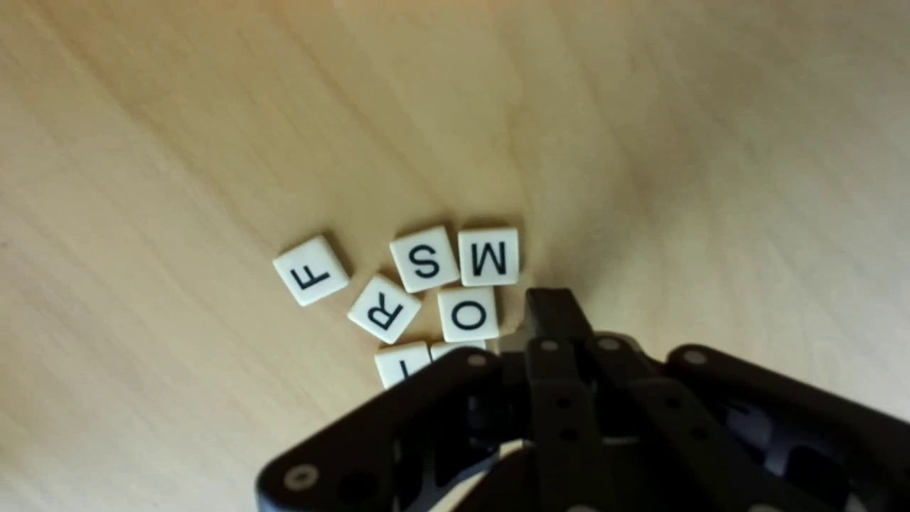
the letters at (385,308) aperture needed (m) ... 0.019
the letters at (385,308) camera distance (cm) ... 17.1
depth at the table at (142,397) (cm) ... 19.2
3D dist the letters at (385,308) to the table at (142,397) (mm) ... 101
